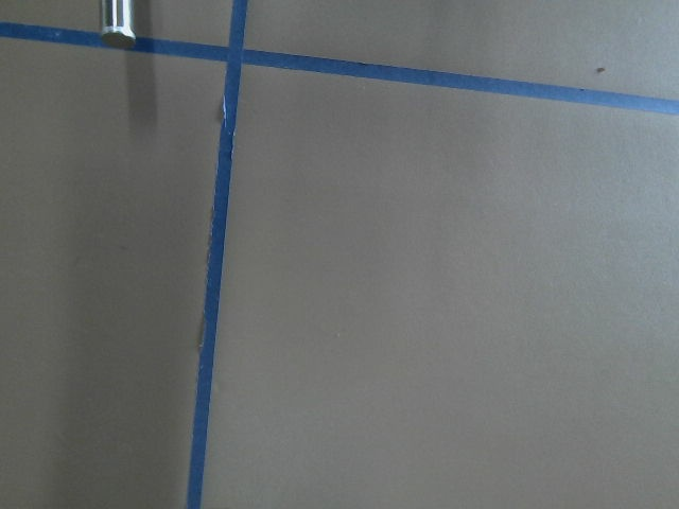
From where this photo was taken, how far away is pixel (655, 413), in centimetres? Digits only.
36.6
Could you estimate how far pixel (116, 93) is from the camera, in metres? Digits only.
0.332
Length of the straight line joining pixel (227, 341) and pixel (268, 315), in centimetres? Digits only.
3.4
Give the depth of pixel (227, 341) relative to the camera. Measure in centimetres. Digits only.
34.2
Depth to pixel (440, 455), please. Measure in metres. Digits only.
0.355
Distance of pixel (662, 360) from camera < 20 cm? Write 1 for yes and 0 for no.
0
